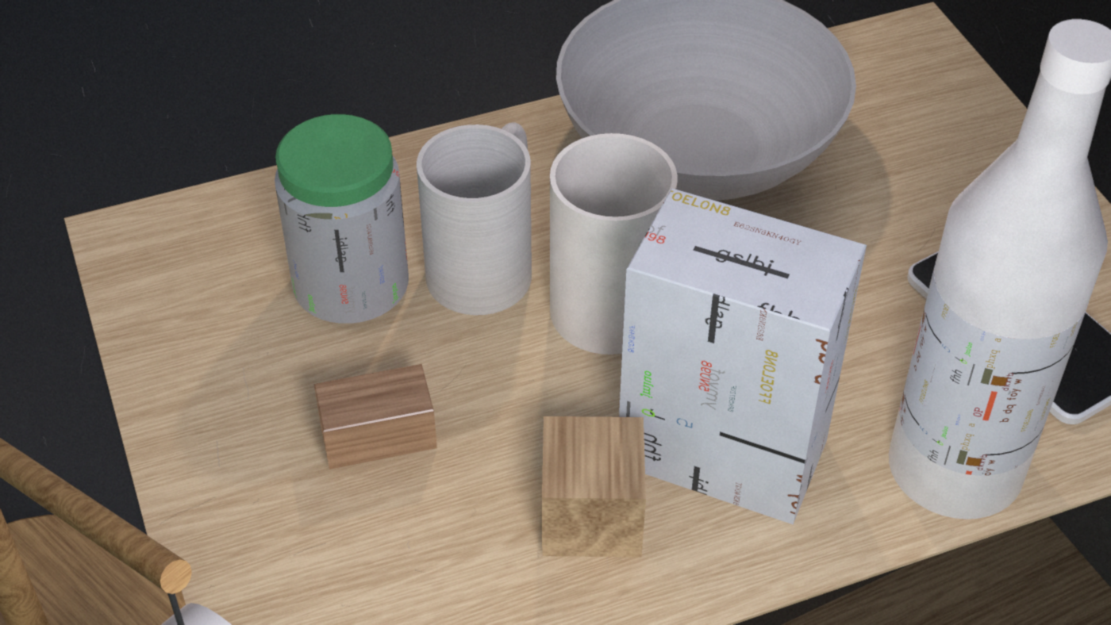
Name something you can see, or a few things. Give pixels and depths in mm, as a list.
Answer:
- box [736,350]: 819 mm
- mug [476,231]: 951 mm

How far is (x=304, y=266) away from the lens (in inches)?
38.01

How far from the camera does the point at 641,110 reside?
112.4 cm

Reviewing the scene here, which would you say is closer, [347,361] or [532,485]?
[532,485]

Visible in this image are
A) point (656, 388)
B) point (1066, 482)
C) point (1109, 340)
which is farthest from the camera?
point (1109, 340)

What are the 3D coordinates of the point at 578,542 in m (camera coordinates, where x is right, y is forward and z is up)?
(0.012, 0.877, -0.122)

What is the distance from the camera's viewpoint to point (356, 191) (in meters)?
0.92

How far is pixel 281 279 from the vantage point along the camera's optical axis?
1.02 meters

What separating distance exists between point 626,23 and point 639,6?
14mm

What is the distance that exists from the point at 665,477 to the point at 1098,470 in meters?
0.24

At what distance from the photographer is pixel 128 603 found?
2.790ft

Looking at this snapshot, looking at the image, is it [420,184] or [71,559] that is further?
[420,184]

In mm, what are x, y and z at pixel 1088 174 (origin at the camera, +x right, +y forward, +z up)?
(244, 754, 63)

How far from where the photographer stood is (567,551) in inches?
34.80

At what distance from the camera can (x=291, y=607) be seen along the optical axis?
2.839 ft

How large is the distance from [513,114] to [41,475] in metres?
0.56

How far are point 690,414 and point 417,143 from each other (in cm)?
33.5

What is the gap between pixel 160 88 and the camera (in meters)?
1.15
